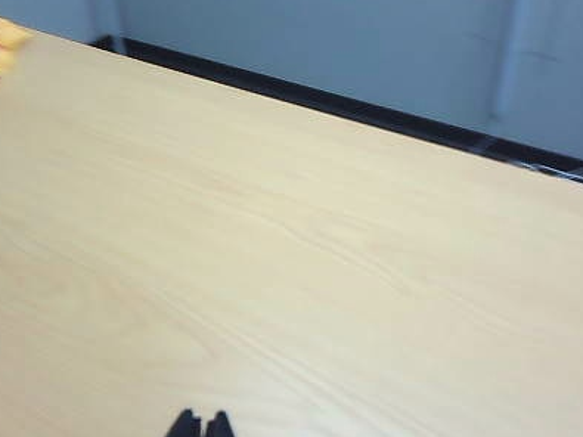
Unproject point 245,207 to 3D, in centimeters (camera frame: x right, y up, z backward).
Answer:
(-4.6, 1.1, -67.5)

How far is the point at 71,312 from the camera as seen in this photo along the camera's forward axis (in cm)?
56.4

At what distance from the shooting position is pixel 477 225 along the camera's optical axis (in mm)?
647

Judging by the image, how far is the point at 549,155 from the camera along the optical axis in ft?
6.821

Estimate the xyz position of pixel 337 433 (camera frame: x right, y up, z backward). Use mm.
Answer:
(31, -146, -470)

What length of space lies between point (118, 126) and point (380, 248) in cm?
37.6

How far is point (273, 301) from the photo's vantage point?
1.871ft

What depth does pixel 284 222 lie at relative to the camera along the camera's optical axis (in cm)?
65.4

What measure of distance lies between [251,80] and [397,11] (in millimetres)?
691

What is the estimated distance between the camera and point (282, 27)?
2328mm

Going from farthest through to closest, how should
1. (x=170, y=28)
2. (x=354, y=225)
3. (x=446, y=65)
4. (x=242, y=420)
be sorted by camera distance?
(x=170, y=28)
(x=446, y=65)
(x=354, y=225)
(x=242, y=420)

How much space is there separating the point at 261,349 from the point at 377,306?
104mm

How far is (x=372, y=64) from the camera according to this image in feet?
7.298

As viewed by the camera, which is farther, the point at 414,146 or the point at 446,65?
the point at 446,65

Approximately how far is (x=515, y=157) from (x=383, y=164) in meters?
1.540

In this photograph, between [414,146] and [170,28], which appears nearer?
[414,146]

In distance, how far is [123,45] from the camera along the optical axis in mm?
2799

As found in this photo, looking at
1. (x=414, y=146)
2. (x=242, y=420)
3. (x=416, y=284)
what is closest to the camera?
(x=242, y=420)

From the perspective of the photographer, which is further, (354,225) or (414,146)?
(414,146)

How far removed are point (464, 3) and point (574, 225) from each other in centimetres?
146.6

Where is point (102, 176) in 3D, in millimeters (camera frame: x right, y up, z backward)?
(-206, 46, -723)

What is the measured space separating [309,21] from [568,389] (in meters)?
1.935

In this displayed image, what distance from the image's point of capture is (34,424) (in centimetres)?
47.9
